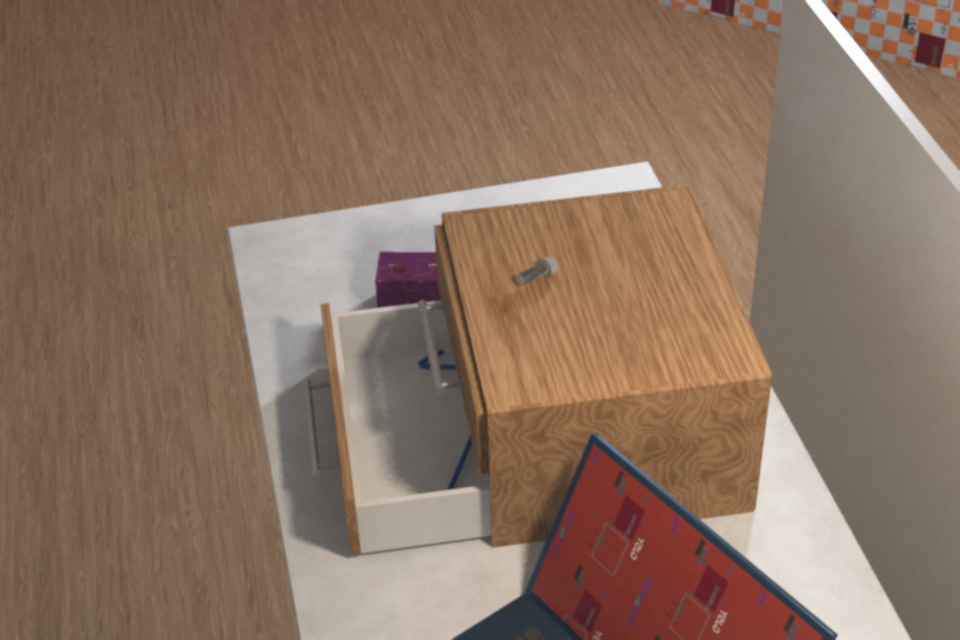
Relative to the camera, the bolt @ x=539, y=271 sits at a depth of 1.88 m.
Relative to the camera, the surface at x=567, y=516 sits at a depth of 1.74 m.
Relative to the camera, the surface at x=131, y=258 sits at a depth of 3.56 m.
